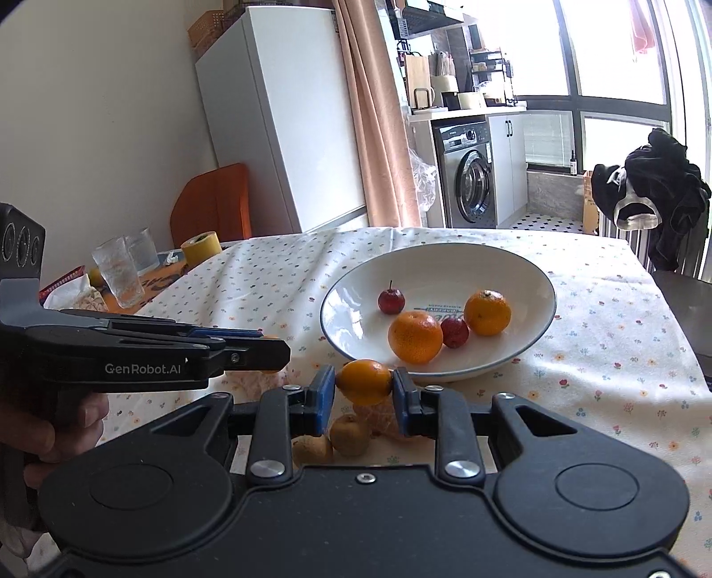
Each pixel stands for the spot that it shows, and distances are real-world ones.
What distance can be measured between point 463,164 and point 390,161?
0.65 metres

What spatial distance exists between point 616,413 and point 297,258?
0.48 meters

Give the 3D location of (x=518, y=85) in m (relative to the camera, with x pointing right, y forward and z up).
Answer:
(1.278, 2.155, 1.743)

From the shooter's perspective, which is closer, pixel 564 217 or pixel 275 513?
pixel 275 513

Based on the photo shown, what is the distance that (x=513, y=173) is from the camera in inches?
87.96

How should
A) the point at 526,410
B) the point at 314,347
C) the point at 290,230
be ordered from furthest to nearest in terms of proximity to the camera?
1. the point at 290,230
2. the point at 314,347
3. the point at 526,410

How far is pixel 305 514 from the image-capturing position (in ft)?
0.15

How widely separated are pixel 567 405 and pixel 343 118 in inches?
48.32

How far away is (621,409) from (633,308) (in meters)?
0.14

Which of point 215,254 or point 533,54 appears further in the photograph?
point 533,54

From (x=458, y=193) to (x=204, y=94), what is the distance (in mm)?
1401

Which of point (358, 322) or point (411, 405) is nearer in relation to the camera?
point (411, 405)

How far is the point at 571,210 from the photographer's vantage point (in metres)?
2.29

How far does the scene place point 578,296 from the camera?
292 millimetres

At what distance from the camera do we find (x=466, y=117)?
167.1cm

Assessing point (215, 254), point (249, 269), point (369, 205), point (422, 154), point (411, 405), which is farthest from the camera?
point (422, 154)

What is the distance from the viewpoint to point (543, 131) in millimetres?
2240

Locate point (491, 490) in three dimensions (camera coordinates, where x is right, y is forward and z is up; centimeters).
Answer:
(2.3, 5.0, -3.6)

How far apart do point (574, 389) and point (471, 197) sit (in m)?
1.83

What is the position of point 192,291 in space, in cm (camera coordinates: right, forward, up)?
(-28.4, 49.6, 0.4)

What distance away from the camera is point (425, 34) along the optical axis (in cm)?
199.4

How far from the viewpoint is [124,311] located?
0.50 metres

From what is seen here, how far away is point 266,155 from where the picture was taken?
105.2 cm
